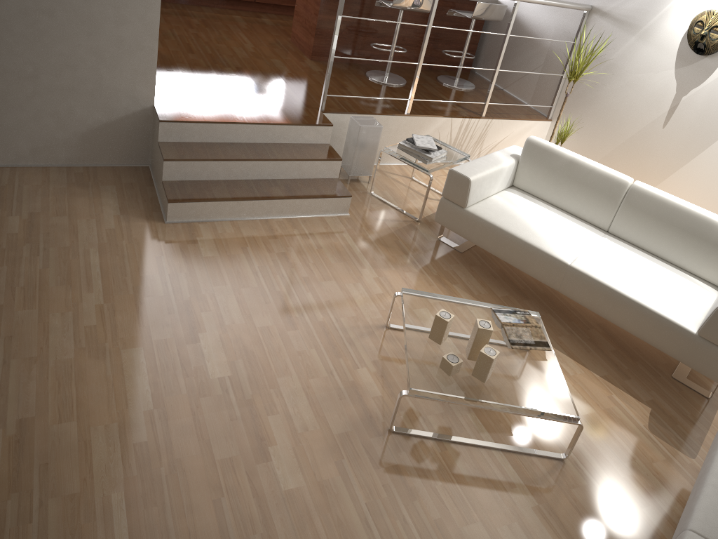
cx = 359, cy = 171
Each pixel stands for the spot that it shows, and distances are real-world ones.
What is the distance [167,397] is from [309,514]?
758 millimetres

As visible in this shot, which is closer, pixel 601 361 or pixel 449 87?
pixel 601 361

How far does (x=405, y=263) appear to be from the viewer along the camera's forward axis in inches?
150

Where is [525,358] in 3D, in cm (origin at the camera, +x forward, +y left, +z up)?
(283, -77, -86)

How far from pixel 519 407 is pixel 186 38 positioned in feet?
14.4

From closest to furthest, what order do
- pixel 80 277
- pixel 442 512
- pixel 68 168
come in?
pixel 442 512, pixel 80 277, pixel 68 168

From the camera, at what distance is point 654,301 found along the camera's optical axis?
3.24 metres

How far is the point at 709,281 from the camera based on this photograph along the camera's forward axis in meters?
3.54

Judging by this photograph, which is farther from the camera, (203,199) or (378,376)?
(203,199)

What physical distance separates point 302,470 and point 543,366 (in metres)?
1.18

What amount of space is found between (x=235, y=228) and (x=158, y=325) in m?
0.98

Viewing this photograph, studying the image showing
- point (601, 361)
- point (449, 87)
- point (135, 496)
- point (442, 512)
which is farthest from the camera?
point (449, 87)

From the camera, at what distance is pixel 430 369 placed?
2636 mm

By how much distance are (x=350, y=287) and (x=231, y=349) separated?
0.84m

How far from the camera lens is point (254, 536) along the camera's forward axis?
2.09 meters

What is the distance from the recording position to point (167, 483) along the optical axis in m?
2.20

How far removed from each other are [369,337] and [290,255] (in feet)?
2.55

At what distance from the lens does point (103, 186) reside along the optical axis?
3.90m

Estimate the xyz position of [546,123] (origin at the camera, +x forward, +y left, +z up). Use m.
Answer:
(5.63, -1.72, 0.44)

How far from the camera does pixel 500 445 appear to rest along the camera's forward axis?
2650 millimetres

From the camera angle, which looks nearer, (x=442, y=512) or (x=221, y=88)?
(x=442, y=512)

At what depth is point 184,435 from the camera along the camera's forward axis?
239cm

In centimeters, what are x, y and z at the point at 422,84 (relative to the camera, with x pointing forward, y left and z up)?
(582, -60, 82)
